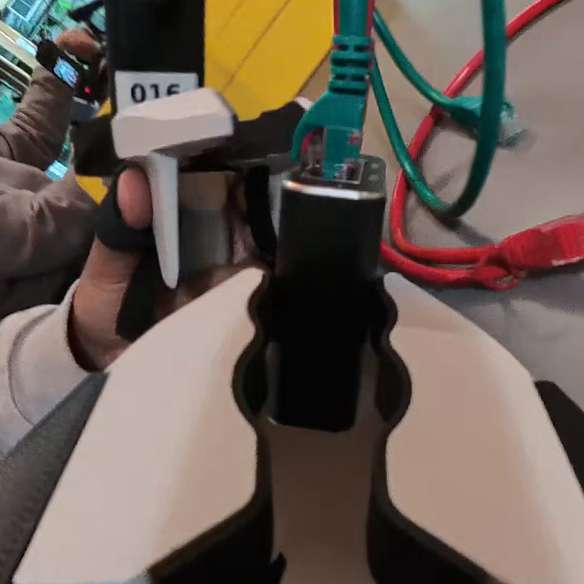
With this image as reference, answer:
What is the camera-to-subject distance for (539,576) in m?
0.06

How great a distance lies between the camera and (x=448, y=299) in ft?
0.69

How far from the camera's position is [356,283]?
11.8cm

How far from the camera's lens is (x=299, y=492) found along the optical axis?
0.22 m

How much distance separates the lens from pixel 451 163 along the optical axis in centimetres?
25.6

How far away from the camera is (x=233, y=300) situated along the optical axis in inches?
4.53
